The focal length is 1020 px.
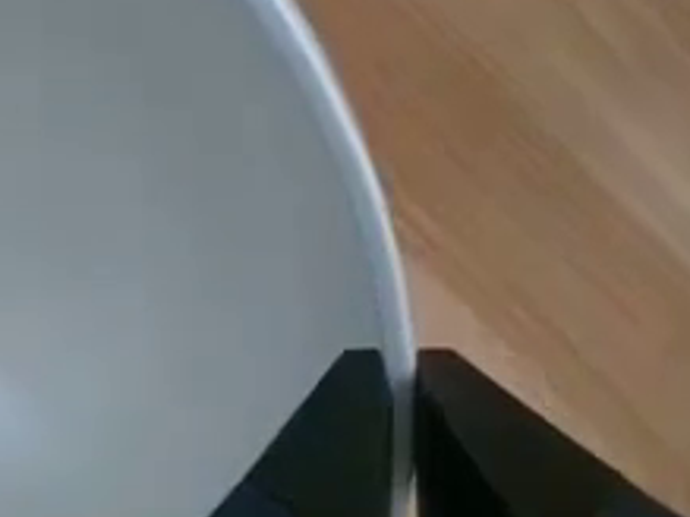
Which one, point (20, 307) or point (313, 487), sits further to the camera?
point (20, 307)

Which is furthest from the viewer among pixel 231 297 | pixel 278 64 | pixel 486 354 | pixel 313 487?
pixel 486 354

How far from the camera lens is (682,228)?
17.8 centimetres

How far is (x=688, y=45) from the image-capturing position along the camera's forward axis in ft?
0.54

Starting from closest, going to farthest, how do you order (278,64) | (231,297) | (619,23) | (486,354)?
(278,64)
(231,297)
(619,23)
(486,354)

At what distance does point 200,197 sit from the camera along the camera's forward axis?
0.13 m

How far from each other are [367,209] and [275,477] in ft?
0.15

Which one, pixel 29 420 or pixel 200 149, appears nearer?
pixel 200 149

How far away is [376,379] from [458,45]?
8.8 centimetres

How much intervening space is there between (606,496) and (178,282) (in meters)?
0.08

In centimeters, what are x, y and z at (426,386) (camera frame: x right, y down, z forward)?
(0.7, 1.2, 9.5)

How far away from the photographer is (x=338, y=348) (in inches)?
4.97

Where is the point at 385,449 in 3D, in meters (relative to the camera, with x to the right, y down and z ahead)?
(0.003, 0.015, 0.082)

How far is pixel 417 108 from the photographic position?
176mm

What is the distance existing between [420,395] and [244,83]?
0.152ft

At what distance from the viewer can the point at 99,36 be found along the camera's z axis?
0.419 feet

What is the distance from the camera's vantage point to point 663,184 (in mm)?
175

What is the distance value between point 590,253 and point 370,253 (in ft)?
0.25

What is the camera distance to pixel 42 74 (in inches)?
5.29

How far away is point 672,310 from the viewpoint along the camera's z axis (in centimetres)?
18.4

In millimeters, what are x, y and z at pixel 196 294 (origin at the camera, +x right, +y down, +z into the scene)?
(-20, 5, 139)

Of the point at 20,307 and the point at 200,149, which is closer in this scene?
the point at 200,149
